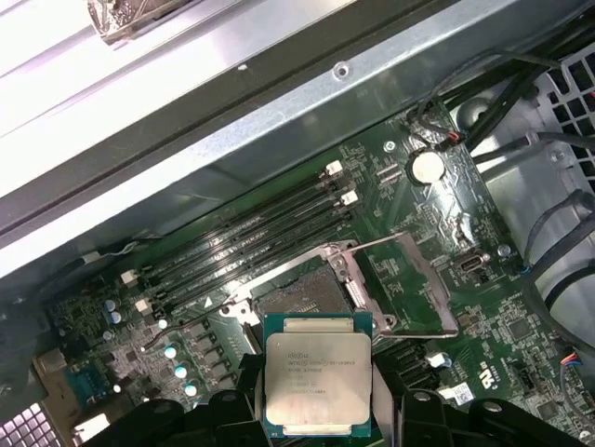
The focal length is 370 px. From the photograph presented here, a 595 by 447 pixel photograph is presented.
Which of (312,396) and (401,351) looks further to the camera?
(401,351)

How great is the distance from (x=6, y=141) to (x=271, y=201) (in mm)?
208

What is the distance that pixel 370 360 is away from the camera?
0.143 metres

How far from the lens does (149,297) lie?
9.52 inches

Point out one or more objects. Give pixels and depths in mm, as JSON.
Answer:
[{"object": "open socket", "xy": [300, 296], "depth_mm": 246}, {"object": "cpu", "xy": [317, 380], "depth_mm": 145}]

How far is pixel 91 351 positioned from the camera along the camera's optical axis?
0.257 m

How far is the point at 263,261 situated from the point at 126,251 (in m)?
0.088

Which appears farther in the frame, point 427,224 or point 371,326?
point 427,224

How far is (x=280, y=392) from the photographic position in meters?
0.145

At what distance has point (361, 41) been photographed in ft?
0.309

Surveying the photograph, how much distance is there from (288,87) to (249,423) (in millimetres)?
88

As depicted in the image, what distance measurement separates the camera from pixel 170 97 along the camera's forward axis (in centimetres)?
26.8

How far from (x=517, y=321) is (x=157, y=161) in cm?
24.8

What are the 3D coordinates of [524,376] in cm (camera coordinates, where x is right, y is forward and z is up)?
(15.2, 24.2, -9.9)

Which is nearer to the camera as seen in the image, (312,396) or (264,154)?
(312,396)

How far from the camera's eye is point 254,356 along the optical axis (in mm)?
148

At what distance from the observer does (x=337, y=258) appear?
24.0 centimetres

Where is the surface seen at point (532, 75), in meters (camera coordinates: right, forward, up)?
(0.153, 0.237, 0.099)
